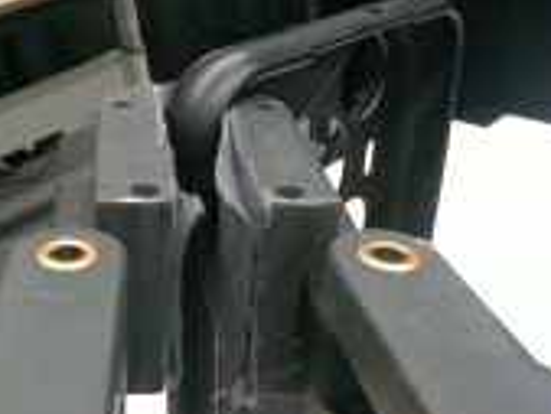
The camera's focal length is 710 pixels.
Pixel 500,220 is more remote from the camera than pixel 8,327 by 535 mm.
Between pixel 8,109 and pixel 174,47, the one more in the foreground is pixel 8,109.
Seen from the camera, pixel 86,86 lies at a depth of 1864 mm.
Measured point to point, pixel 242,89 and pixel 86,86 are 1852 mm apart.
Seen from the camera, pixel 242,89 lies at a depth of 111 mm.
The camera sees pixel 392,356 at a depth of 67 mm.
